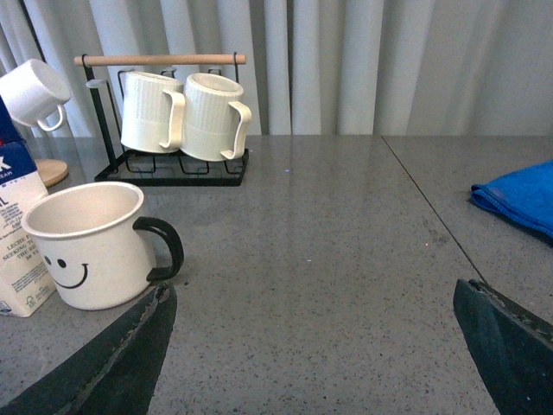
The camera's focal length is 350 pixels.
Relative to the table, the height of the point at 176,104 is 12.7 centimeters.
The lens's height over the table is 22.7 centimeters.
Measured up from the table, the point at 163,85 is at 14.7 centimeters.
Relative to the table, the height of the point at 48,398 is 17.0 centimeters.
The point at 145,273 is 2.1 centimeters above the table.
